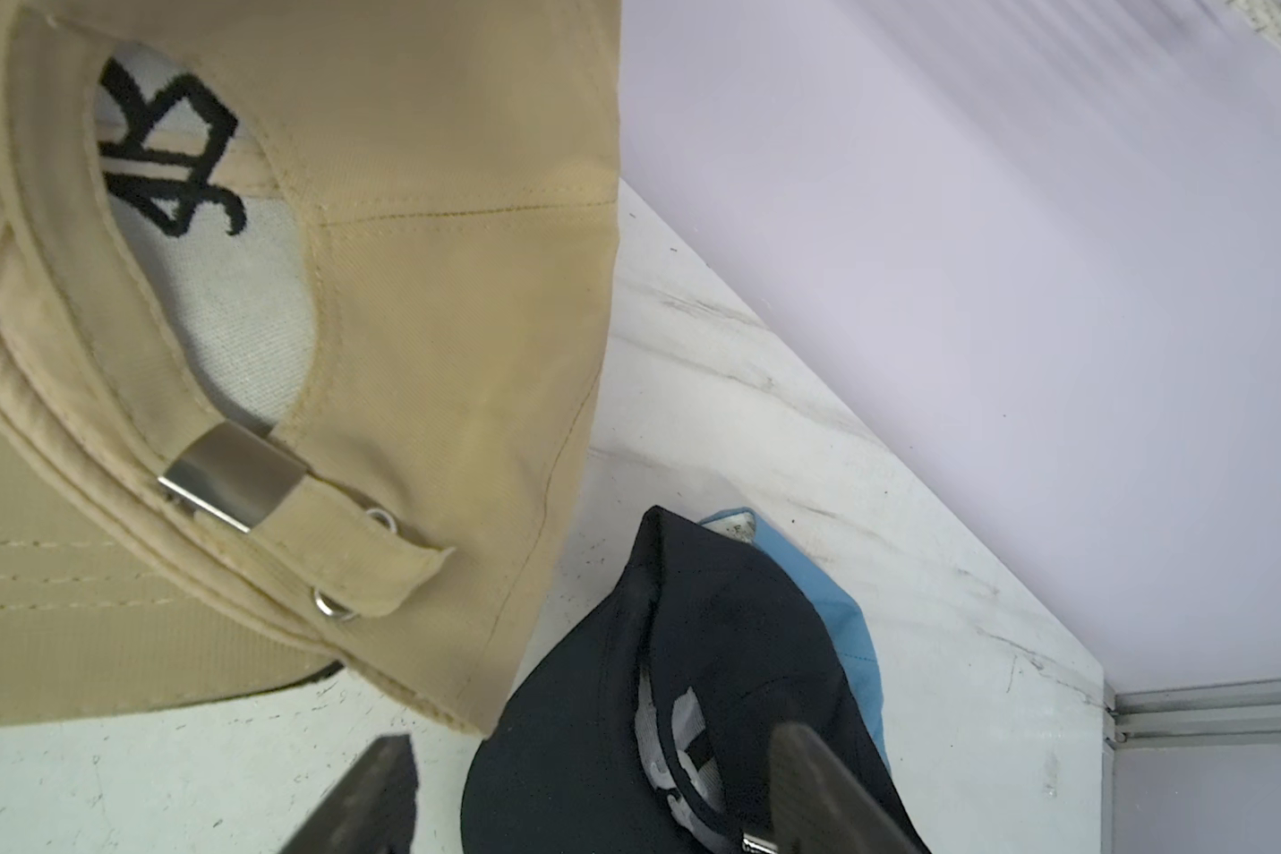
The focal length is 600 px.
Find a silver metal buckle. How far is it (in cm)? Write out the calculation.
Pixel: (233, 475)
Edges: (189, 447), (278, 507)
Span in the image = sqrt((278 - 189)^2 + (507 - 447)^2) = 107 px
Real span: about 2.1 cm
Distance = focal length * real span / span in the image = 600 * 2.1 / 107 = 11.8 cm
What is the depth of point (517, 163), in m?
0.189
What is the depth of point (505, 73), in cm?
17.8
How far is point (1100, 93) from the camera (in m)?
0.348
